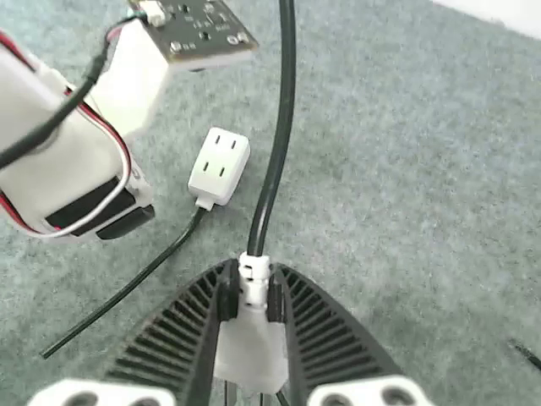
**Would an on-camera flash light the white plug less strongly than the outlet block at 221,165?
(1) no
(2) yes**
1

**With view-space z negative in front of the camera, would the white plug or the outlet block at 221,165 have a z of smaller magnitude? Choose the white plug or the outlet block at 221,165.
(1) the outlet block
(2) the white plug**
2

